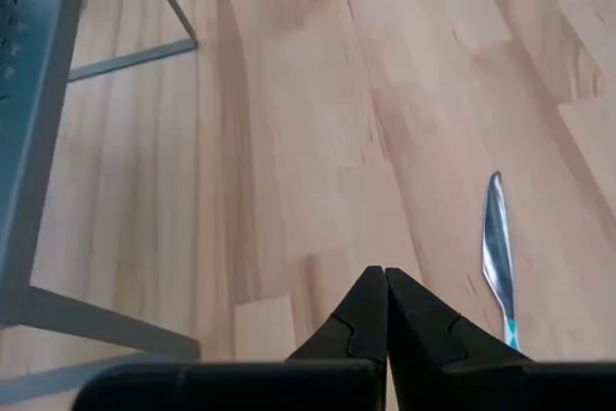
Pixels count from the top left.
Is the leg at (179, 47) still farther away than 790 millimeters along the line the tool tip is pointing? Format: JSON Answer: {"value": false}
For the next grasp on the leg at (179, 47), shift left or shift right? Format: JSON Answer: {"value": "left"}
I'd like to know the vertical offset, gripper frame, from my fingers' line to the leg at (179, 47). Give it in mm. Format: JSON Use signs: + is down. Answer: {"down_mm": -87}
